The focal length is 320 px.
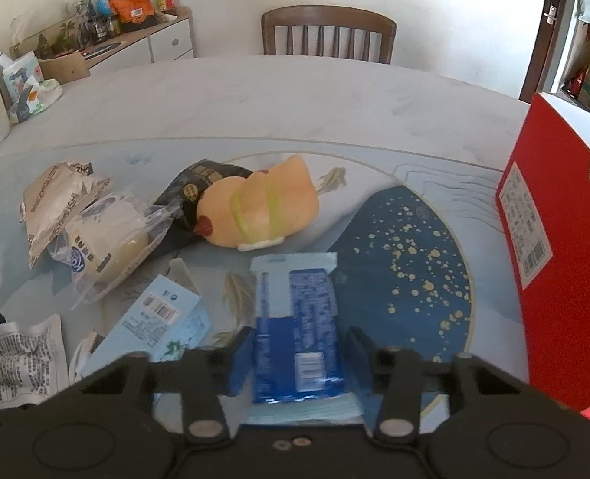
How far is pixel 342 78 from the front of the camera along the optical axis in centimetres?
42.6

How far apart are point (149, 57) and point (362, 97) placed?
787mm

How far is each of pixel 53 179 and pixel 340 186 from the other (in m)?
0.244

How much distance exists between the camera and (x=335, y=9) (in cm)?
87.9

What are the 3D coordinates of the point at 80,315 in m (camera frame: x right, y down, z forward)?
(-0.144, 0.048, 0.177)

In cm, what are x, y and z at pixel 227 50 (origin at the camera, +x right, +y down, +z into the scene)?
(-26.4, -73.9, 108.0)

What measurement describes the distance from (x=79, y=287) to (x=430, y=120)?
0.384 metres

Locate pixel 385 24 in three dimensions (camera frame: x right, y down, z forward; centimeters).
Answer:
(28.8, -71.7, 86.1)

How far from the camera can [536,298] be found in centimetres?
15.9

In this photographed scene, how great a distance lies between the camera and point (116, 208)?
0.567ft

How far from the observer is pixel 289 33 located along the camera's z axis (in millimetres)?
979

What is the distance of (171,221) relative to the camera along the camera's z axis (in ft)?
0.626

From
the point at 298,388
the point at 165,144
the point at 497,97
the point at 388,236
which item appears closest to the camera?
the point at 298,388

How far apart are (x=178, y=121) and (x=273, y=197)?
0.237 meters

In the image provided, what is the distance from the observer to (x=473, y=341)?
0.537 feet

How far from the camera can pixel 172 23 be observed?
868mm

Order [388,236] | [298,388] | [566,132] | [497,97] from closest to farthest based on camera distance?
[298,388] < [566,132] < [388,236] < [497,97]

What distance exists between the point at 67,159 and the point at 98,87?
0.937 feet

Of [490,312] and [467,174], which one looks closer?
[490,312]

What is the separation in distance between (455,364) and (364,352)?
35 mm

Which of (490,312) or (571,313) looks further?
(490,312)

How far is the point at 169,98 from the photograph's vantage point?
1.316 feet

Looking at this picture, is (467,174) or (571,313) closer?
(571,313)
